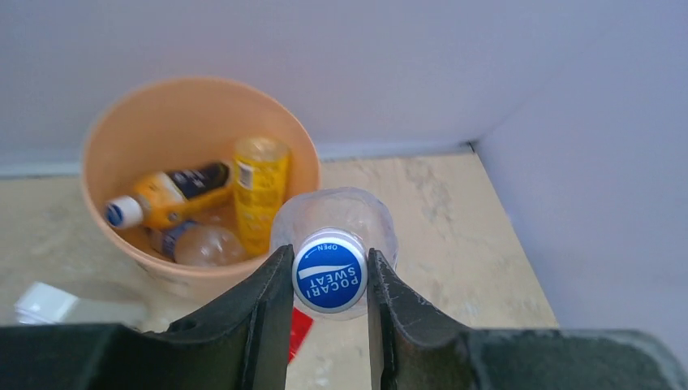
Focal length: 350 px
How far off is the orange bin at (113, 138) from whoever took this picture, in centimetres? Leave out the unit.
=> 36.6
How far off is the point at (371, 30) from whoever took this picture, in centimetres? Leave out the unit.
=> 49.3
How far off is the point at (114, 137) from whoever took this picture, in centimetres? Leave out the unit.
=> 36.5
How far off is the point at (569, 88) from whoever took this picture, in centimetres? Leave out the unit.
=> 72.6
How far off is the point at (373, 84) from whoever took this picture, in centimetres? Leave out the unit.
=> 60.4
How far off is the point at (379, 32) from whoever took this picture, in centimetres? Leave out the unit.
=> 50.1
